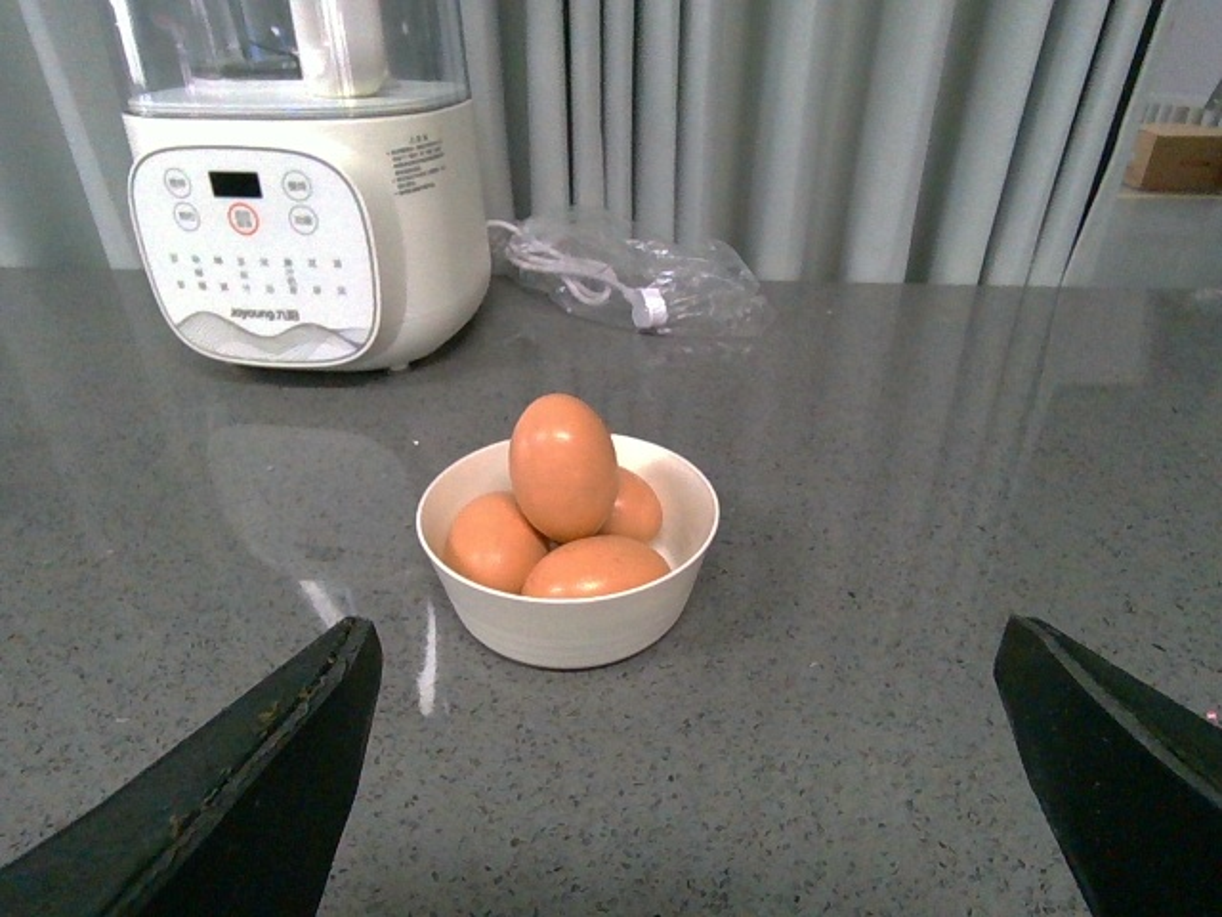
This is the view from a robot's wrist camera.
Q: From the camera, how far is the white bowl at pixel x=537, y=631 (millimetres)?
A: 267mm.
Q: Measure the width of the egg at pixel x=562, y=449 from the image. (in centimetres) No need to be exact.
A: 4cm.
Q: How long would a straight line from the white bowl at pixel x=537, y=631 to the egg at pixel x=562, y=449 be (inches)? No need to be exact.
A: 3in.
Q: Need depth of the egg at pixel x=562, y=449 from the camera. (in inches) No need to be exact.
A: 11in.
